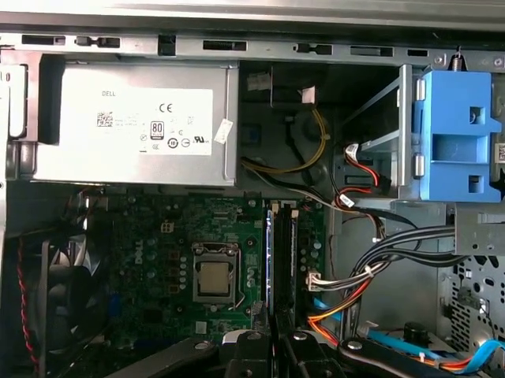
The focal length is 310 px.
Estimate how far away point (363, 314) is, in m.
0.364
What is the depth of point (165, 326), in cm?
34.0
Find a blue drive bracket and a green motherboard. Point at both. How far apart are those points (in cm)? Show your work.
Blue drive bracket: pixel (454, 124), depth ≈ 19.0 cm
Green motherboard: pixel (188, 259), depth ≈ 33.9 cm
Offset in the image plane ≈ 22.5 cm
Depth offset = 33.9 - 19.0 = 14.9 cm
Distance = sqrt(offset in the image plane^2 + depth offset^2) = sqrt(22.5^2 + 14.9^2) = 27.0 cm
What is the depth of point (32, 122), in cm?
19.0
